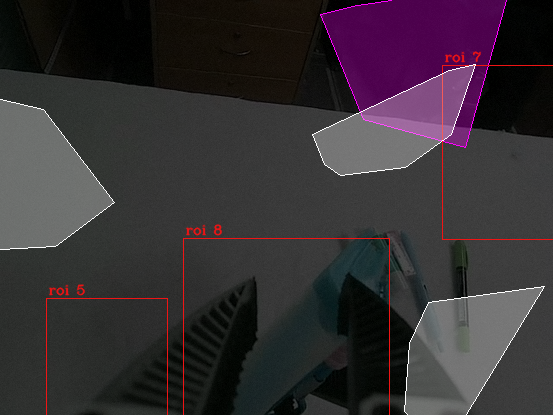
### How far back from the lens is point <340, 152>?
Close to 21.3 inches.

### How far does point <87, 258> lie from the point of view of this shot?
I'd say 14.8 inches.

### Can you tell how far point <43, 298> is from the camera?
About 13.7 inches from the camera.

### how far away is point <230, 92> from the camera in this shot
55.2 inches.

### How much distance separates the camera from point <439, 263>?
18.4 inches.

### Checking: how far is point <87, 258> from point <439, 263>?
15.3 inches

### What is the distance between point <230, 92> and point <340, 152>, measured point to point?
I get 37.8 inches.

